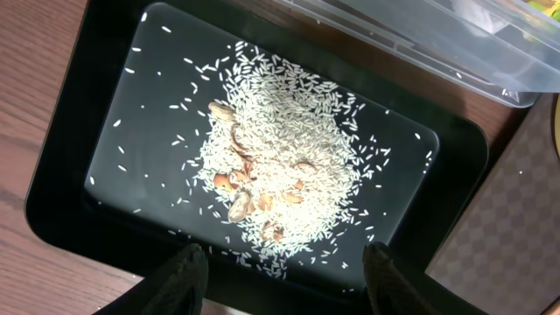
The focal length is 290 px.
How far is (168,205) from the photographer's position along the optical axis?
22.3cm

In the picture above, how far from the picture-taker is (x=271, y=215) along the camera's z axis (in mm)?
227

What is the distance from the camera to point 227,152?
216 mm

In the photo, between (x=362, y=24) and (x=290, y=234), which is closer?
(x=362, y=24)

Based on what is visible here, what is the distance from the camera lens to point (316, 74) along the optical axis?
211 mm

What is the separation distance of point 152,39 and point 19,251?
0.20 metres

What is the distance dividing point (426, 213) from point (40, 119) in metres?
0.30

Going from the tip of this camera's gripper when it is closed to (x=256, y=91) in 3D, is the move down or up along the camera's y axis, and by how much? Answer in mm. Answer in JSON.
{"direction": "up", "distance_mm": 83}

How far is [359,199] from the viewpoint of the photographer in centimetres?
23.2

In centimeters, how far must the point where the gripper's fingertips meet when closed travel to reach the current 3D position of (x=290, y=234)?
14.0

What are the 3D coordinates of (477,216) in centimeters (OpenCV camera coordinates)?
(16.8, 5.0, 24.2)

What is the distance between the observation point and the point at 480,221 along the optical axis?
0.798ft

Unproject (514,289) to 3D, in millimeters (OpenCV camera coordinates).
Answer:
(213, 121, 258)

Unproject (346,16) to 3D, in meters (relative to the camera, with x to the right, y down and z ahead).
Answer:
(0.047, -0.103, 0.204)

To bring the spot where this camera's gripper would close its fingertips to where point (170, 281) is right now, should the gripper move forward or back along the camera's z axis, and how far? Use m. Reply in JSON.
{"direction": "back", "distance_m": 0.023}

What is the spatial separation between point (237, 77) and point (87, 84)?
0.10 metres

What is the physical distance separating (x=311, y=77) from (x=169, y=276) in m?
0.17

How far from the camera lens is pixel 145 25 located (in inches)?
7.78

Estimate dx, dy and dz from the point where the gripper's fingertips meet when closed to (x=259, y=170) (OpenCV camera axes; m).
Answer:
(-0.016, -0.025, 0.122)

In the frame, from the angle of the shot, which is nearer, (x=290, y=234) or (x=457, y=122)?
(x=457, y=122)

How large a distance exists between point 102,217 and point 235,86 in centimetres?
14.6

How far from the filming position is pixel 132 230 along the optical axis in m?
0.22

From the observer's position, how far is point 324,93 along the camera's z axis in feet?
0.70

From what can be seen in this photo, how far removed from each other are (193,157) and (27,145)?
0.12 m
